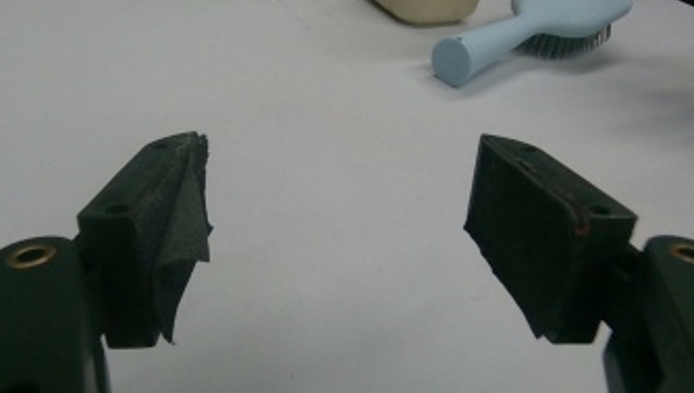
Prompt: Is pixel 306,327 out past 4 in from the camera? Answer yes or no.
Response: Yes

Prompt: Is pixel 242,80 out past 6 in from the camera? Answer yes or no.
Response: Yes

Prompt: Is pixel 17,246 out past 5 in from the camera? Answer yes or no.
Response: No

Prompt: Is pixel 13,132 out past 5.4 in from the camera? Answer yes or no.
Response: Yes

